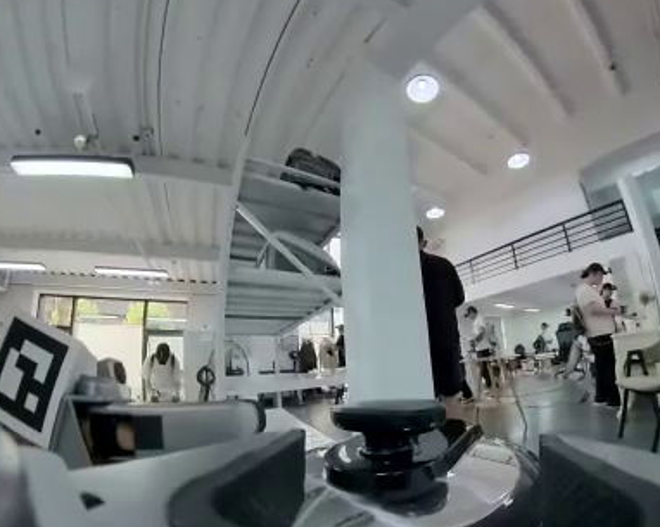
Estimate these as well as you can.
Q: Give the depth of the point at (315, 180) relative to the camera. Give it in metres. Digits only.
A: 1.26
Q: Compute the depth of the point at (541, 254) in camera coordinates. Give it in metres. Digits only.
A: 4.91
Q: How far from the camera would you say the point at (558, 218) is? Give it in metres. Digits only.
A: 4.62
Q: Can you tell if the point at (486, 120) is closer to the camera than the point at (341, 168)?
A: nope
Q: Distance, the point at (541, 254) to the point at (315, 180)? Give it in metres. Digits only.
A: 6.20
